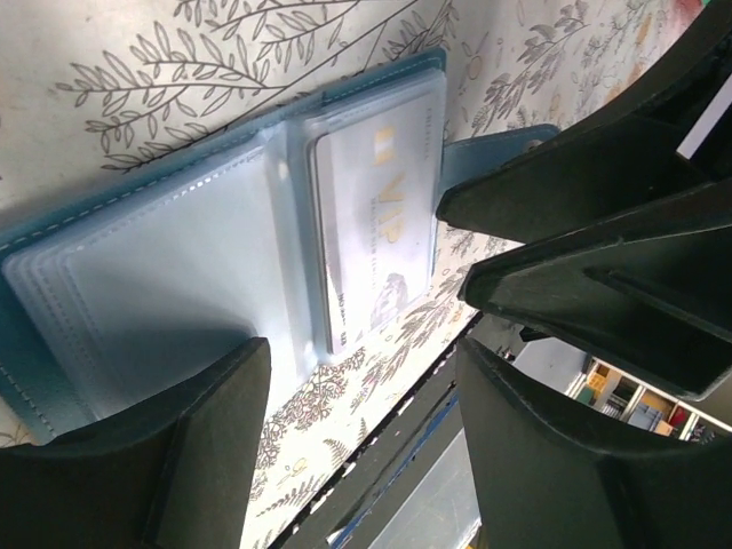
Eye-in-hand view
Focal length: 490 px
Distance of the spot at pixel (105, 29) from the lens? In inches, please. 3.7 inches
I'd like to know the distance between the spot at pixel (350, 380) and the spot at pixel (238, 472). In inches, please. 4.7 inches
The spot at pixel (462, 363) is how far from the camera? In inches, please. 5.5 inches
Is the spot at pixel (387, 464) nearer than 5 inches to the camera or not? no
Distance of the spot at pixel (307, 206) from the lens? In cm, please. 13.9 centimeters
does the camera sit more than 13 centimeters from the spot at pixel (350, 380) yes
